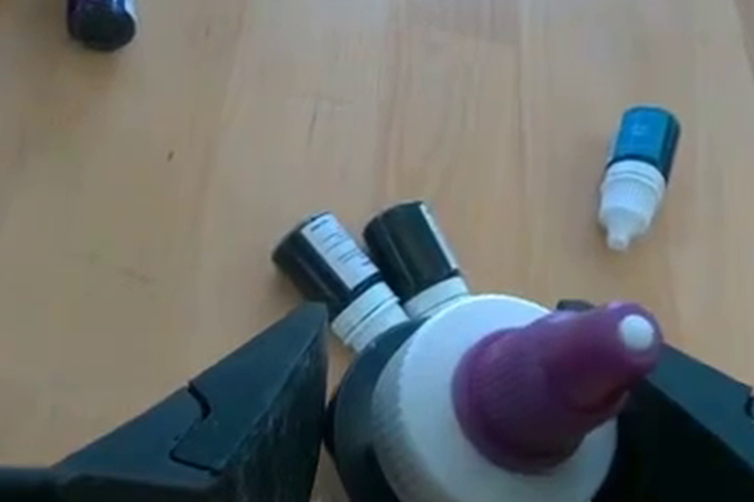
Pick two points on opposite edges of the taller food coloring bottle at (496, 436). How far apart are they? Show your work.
Actual size ≈ 3.6 cm
Endpoints: (326, 426), (614, 444)
Apparent size = sqrt((614 - 326)^2 + (444 - 426)^2) = 289 px
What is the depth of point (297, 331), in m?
0.09
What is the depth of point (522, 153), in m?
0.22
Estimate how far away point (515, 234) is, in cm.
20.4
